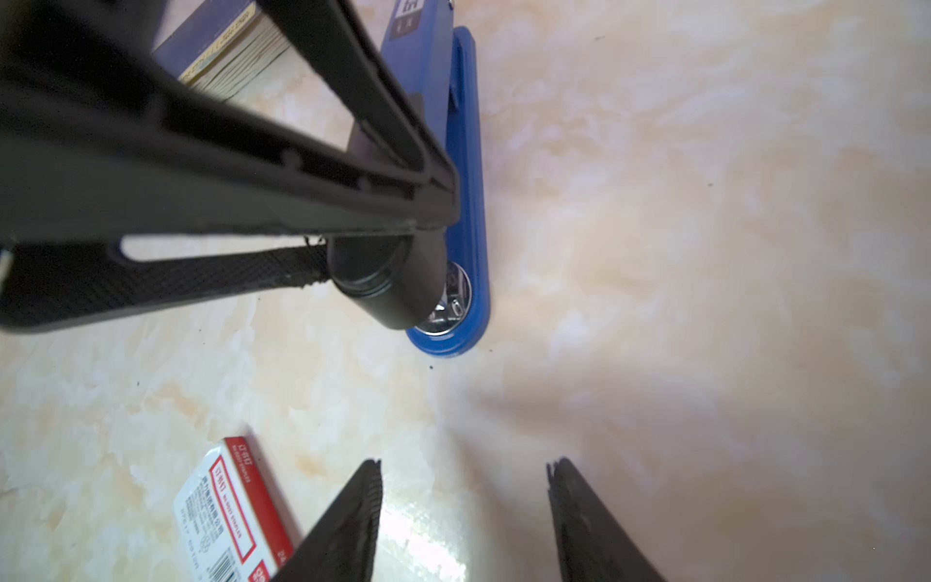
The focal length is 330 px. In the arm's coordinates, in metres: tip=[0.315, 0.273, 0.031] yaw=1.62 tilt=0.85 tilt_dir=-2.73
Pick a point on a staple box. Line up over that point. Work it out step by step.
Staple box: pixel (227, 508)
Going straight down, the gripper lands at: (485, 464)
Offset right in the image ≈ -0.113 m
Offset up in the image ≈ -0.020 m
Image right, in the arm's axes = (cos(yaw), sin(yaw)) = (cos(1.62), sin(1.62)) = (-0.049, 0.999)
Image up, in the arm's axes = (-sin(yaw), cos(yaw)) = (-0.999, -0.049)
Move = offset right · image right + offset up · image up = -0.113 · (-0.049, 0.999) + (-0.020) · (-0.999, -0.049) = (0.026, -0.112) m
New position = tip + move = (0.315, 0.273) + (0.026, -0.112) = (0.341, 0.161) m
Distance to move = √(0.026² + (-0.112)²) = 0.115 m
Lined up to begin with (within 0.02 m)? 0.115 ≥ 0.02, so no
